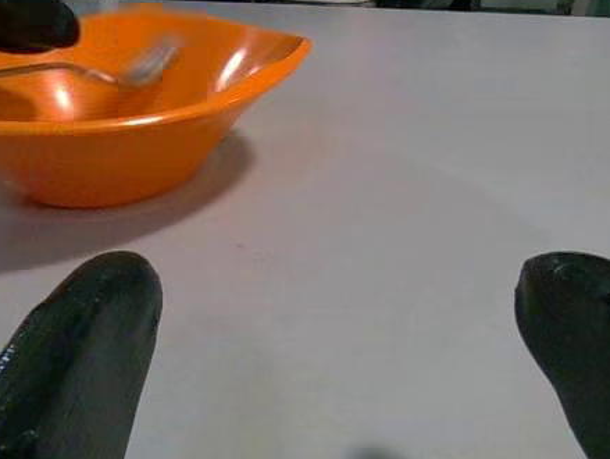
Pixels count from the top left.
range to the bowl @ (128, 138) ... 7.4 in
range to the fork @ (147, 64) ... 12.3 in
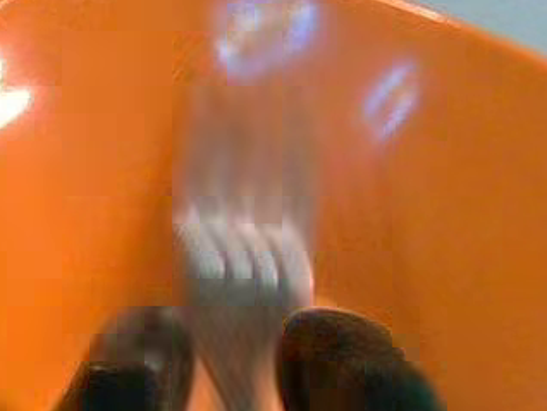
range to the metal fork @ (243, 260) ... 5.1 in
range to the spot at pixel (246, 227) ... 5.4 in
